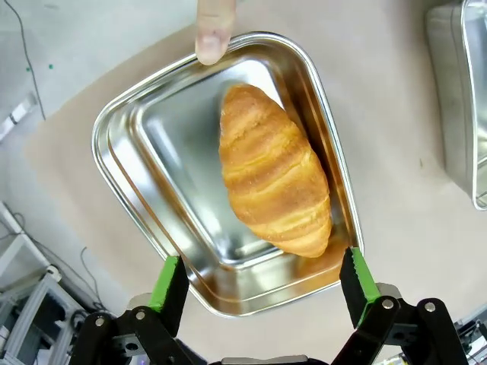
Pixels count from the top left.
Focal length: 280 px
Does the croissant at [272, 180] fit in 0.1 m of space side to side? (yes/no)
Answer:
Yes.
